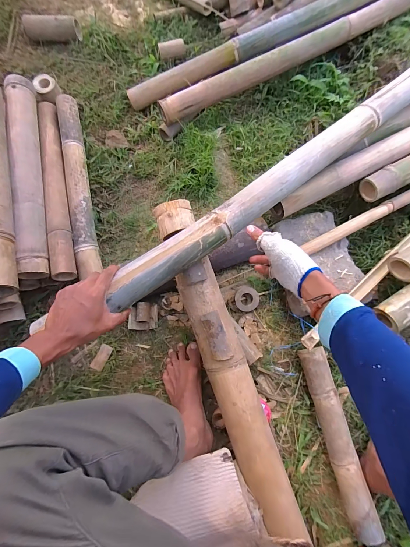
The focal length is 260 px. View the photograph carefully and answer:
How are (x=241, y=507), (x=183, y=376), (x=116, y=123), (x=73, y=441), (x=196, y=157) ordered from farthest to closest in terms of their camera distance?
(x=116, y=123) > (x=196, y=157) > (x=183, y=376) > (x=241, y=507) > (x=73, y=441)

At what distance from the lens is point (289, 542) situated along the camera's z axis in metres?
0.459

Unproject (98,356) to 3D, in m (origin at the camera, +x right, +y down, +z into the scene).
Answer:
(-0.270, 0.209, 0.662)

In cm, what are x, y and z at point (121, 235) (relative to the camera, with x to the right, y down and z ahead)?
(-24.7, -11.2, 77.4)

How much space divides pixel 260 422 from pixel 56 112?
1035mm

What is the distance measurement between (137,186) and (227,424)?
697mm

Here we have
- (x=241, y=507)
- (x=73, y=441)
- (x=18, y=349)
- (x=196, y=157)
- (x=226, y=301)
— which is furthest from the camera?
(x=196, y=157)

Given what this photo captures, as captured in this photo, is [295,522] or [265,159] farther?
[265,159]

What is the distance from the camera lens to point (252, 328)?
679 mm

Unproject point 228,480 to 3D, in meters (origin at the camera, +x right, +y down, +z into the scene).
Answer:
(0.044, 0.399, 0.505)

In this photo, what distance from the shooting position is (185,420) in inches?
20.90

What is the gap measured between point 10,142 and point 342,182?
85.4 cm

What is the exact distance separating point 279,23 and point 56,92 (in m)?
0.749

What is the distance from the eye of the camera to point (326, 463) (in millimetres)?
593

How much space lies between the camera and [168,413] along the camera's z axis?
0.470m

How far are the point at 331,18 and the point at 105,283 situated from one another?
3.516 ft

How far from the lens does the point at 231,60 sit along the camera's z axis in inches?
33.38

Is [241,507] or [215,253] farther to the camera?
[215,253]

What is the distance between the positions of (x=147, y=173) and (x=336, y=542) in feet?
3.388

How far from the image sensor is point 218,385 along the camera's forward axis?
53.5cm

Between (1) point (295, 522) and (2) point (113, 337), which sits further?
(2) point (113, 337)

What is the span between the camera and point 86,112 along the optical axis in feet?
2.862

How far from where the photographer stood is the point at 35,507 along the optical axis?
23.2 cm
